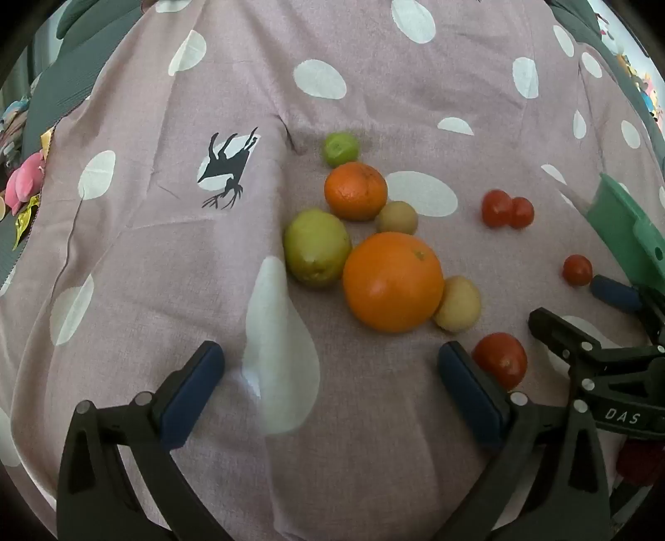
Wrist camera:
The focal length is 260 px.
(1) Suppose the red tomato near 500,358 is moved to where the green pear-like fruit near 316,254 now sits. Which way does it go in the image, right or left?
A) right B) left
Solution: B
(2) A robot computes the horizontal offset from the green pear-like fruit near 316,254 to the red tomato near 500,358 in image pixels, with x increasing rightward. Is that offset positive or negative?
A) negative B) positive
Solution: B
